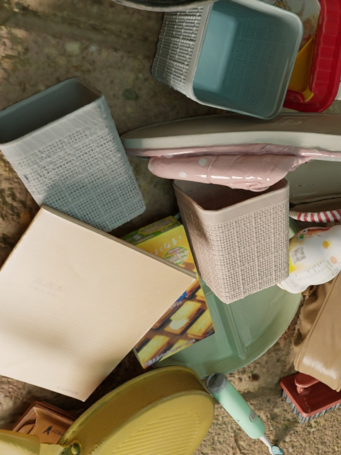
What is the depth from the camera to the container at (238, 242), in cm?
57.3
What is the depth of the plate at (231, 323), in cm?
66.1
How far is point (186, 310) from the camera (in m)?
0.574
